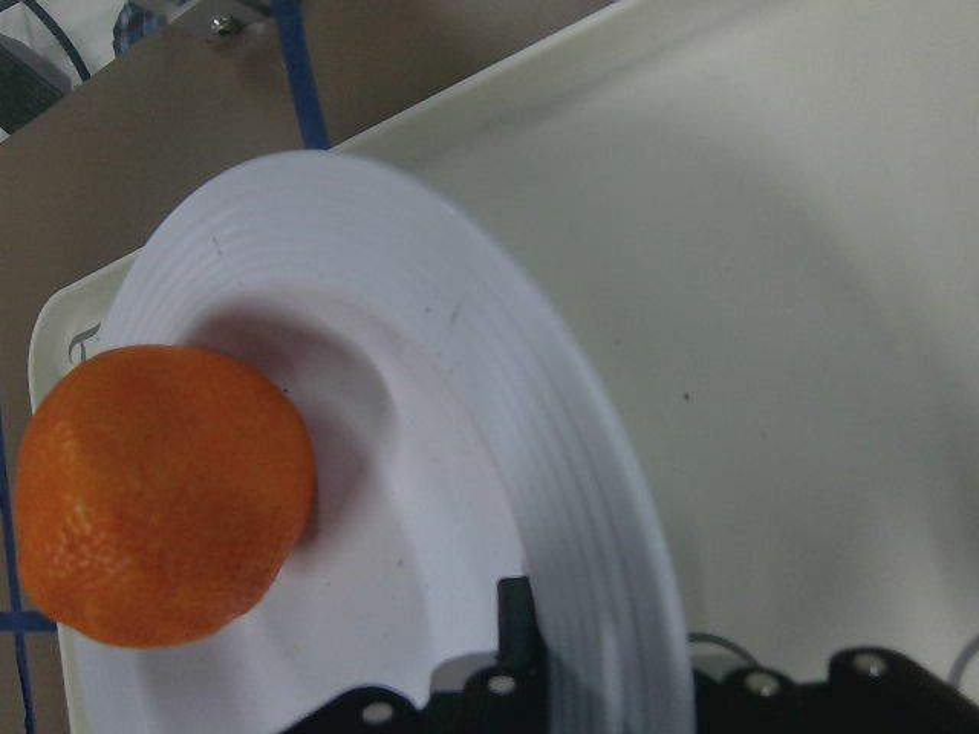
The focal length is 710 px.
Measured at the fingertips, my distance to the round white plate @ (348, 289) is 0.087 m.
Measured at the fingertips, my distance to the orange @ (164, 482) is 0.091 m.
